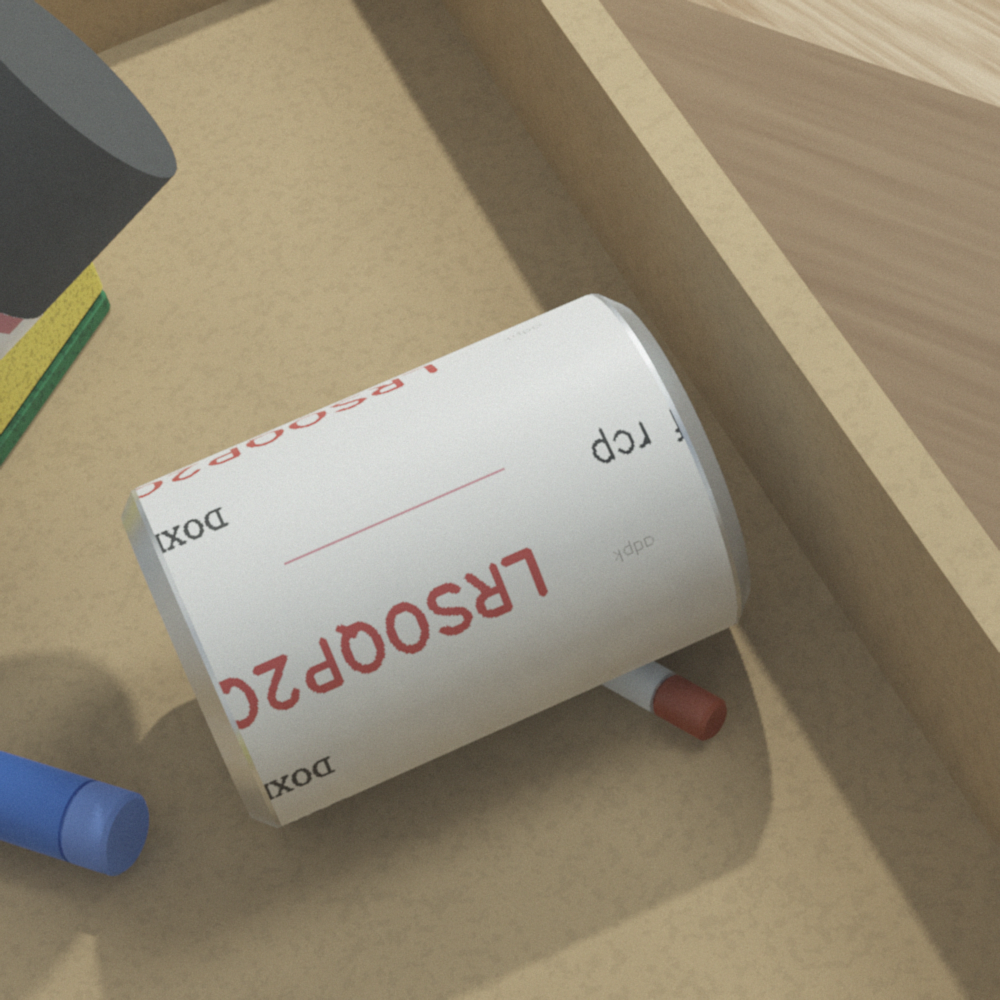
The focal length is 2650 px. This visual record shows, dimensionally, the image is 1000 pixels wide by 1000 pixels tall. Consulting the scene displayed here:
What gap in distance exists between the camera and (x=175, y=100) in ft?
2.317

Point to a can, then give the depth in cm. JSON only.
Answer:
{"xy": [441, 556], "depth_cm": 50.4}

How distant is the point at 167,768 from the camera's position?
566mm

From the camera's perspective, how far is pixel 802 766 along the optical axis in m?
0.537

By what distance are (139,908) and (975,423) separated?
21.1 cm

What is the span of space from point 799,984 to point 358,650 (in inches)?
4.15

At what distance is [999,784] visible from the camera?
0.496 meters

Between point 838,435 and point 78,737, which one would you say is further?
point 78,737

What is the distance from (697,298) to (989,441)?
0.074 metres

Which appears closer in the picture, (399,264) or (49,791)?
(49,791)

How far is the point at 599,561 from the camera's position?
0.509m

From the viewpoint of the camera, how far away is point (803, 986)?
50.5 cm

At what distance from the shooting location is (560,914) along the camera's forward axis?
0.525 metres

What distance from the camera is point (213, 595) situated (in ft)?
1.642

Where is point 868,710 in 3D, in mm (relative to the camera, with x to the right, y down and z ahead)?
(75, 43, 543)

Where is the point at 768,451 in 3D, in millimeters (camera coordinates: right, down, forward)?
(57, -10, 564)

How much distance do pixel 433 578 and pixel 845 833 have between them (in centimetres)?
9.8
